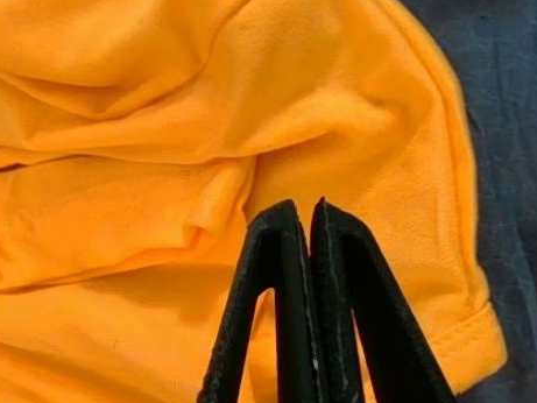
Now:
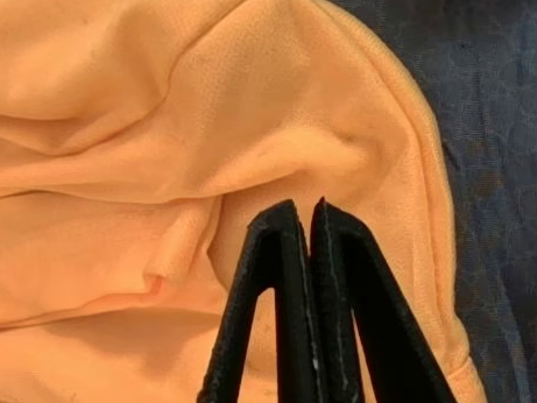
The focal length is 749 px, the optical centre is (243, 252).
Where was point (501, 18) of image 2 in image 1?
out of view
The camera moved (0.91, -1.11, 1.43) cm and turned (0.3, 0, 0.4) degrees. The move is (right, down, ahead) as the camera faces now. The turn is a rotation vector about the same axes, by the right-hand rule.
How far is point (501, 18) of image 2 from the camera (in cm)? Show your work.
Match in image 1: out of view, so can't triangulate
Depth ≈ 17.8 cm
